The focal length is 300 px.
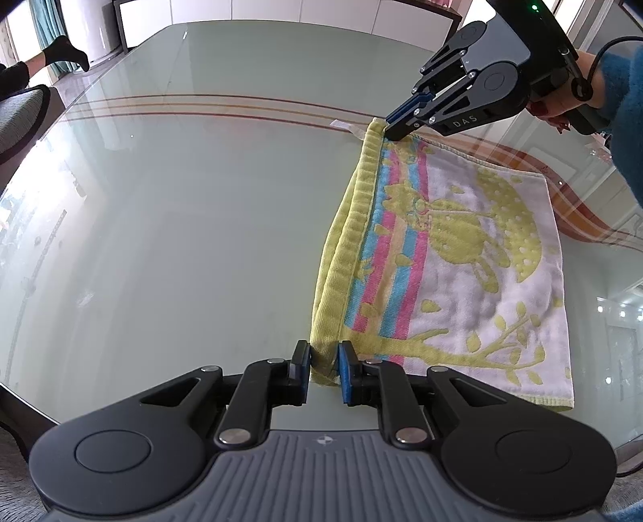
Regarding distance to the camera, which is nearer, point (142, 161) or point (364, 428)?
point (364, 428)

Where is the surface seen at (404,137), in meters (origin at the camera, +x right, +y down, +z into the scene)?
(0.069, -0.126, 0.238)

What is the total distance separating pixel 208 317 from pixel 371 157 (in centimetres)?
17.4

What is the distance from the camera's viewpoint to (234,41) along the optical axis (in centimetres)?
39.1

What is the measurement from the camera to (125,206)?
0.220 m

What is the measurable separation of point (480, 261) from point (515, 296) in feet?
0.130

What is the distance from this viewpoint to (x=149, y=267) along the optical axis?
20.1 cm

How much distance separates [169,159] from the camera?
0.249m

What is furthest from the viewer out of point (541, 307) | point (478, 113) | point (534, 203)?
point (534, 203)

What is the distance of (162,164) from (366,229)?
0.207 meters

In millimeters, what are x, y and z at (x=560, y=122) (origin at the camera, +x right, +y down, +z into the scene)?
(197, -133, 170)

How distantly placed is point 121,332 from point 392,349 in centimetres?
18.6

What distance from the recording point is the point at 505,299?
0.650ft

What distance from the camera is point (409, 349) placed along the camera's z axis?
7.03 inches

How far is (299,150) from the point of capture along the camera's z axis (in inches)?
10.73

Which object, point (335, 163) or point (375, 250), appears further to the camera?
point (335, 163)

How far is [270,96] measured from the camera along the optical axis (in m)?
0.312

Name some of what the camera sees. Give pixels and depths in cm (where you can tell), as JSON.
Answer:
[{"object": "towel", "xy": [462, 249], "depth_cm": 21.0}, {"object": "glass table", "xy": [181, 201]}]
